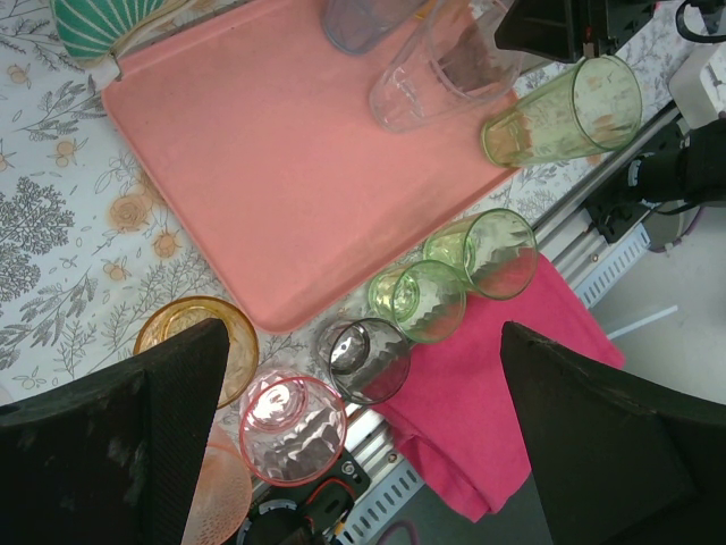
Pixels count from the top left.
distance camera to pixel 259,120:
40.6 cm
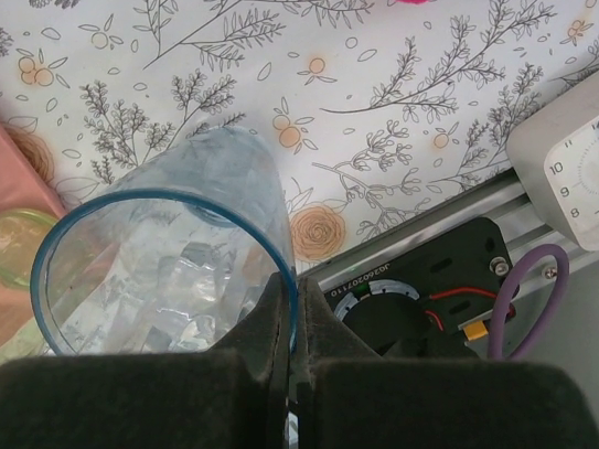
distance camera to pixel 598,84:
24.6 cm
